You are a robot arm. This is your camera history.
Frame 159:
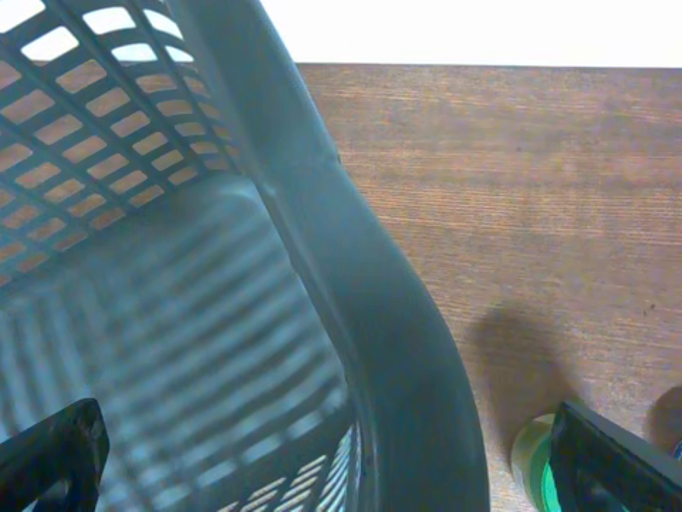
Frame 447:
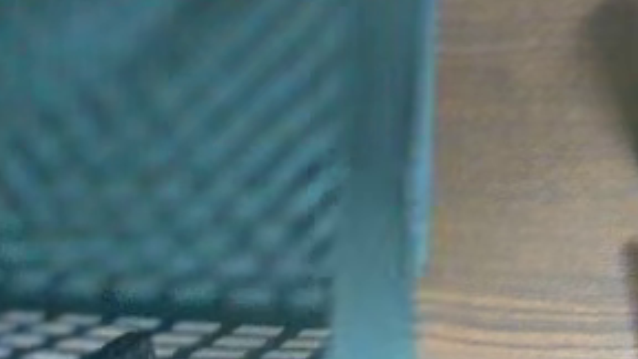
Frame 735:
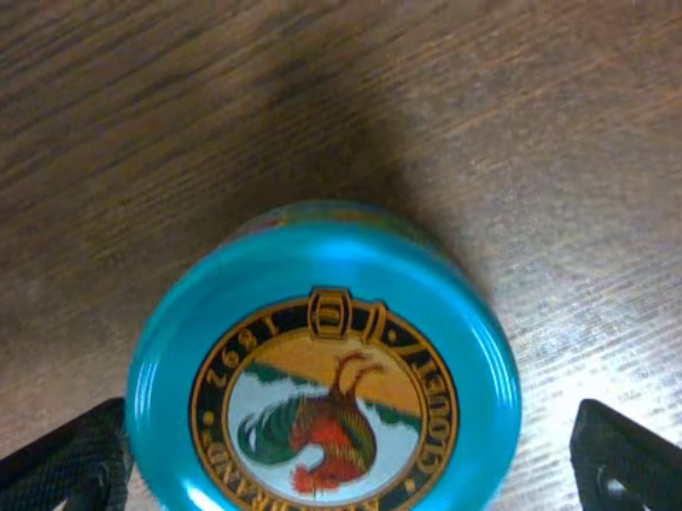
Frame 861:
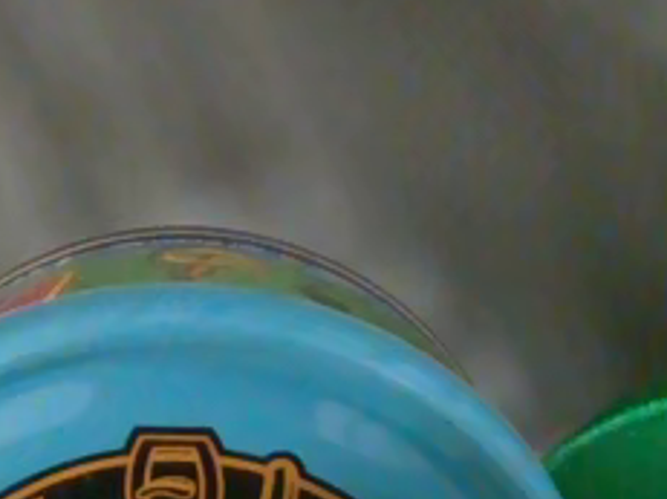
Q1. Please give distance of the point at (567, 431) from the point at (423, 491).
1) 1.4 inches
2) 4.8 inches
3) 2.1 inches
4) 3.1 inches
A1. 2

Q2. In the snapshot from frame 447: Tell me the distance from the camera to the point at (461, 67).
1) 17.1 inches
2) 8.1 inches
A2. 1

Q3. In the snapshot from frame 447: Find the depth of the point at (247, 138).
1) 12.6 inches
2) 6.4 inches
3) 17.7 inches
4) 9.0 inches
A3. 3

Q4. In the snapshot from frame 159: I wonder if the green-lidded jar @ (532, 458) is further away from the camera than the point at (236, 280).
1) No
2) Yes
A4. 1

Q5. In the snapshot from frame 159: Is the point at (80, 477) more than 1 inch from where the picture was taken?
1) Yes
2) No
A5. 1

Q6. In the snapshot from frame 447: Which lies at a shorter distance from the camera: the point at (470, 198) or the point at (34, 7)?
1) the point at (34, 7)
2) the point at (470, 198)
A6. 2

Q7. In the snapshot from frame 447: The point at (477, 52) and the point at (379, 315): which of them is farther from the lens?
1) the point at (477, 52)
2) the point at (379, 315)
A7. 1

